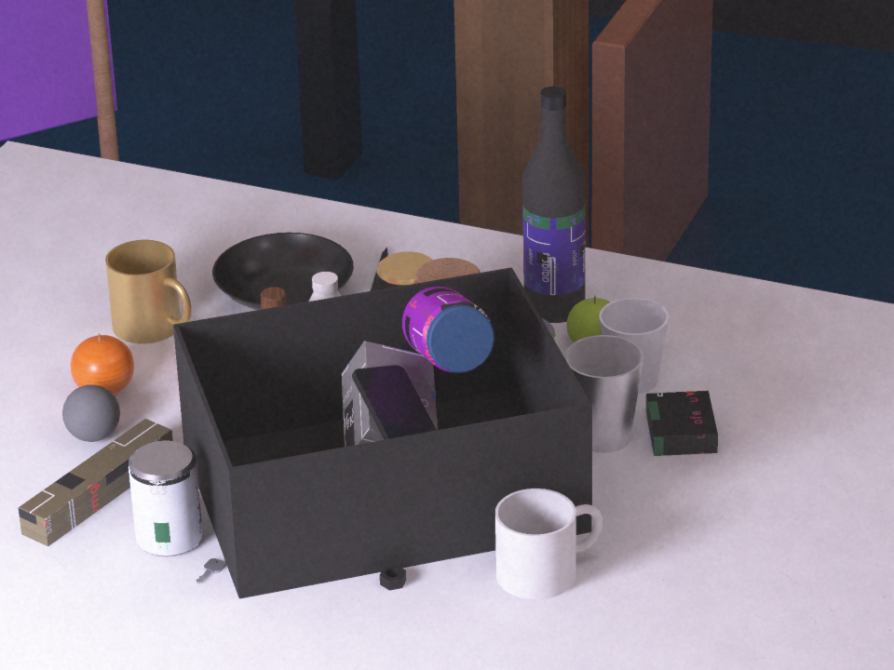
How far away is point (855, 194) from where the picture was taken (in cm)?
560.3

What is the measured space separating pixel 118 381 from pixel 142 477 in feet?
1.037

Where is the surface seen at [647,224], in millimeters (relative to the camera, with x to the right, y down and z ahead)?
(356, -196, 5258)

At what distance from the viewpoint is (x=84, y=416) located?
3.414 meters

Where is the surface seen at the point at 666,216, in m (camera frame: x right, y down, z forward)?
(0.397, -0.215, 5.363)

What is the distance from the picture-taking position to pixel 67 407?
3.426m

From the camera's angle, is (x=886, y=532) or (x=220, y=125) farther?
(x=220, y=125)

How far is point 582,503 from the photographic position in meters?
3.259

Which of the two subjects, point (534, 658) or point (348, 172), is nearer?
point (534, 658)

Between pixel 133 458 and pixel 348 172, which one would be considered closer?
pixel 133 458

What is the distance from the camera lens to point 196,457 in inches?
127.60

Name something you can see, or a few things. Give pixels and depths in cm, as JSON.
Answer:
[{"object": "bottle", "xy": [554, 216], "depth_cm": 356.6}, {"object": "nut", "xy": [392, 577], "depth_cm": 320.1}]

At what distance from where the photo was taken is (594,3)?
6.245m

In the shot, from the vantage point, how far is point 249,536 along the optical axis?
3158mm

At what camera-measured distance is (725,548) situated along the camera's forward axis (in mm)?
3252

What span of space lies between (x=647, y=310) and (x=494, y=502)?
40.8cm

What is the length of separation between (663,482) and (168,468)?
1.861 ft

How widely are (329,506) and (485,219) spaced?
1969 mm
